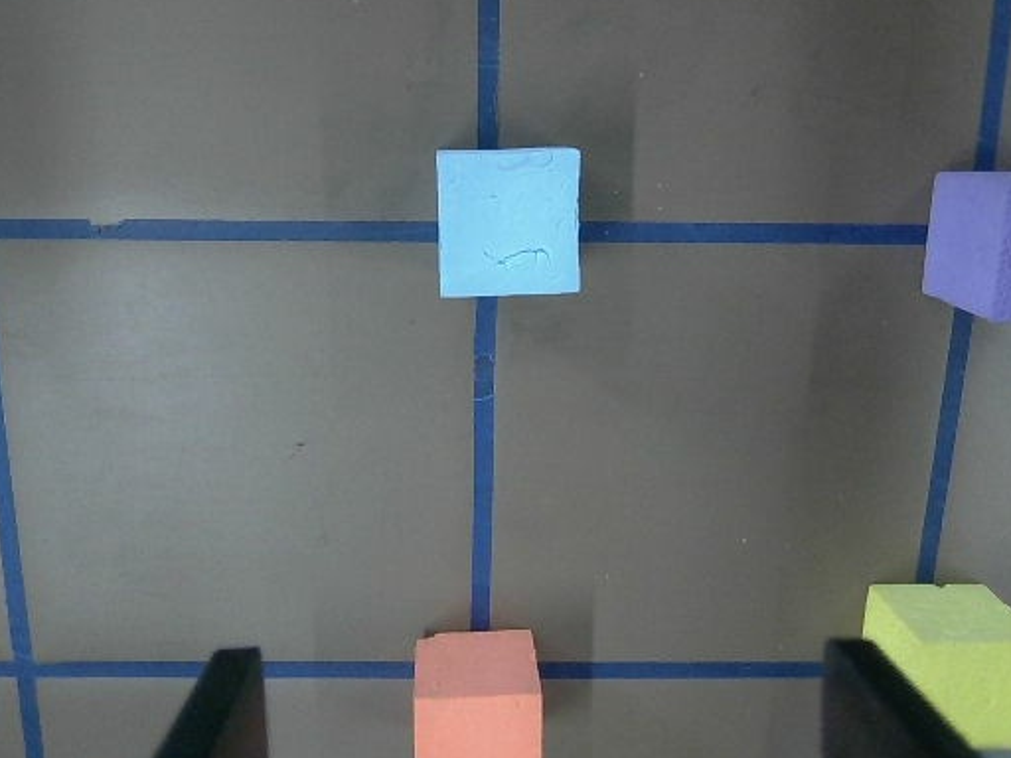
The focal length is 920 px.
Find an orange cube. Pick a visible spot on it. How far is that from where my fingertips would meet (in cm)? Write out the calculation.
Where the fingertips would meet: at (537, 664), depth ~ 16.0 cm
Orange cube: at (476, 683), depth ~ 44.5 cm
Forward = object depth - fingertip depth = 44.5 - 16.0 = 28.5 cm
Right of the fingertips ~ -0.9 cm
Down from the fingertips ~ 11.2 cm
Straight-line distance = sqrt(forward**2 + right**2 + down**2) = sqrt(28.5**2 + (-0.9)**2 + 11.2**2) = 30.6 cm
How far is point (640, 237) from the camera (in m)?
0.444
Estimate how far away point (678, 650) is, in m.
0.497
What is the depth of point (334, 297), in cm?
44.9
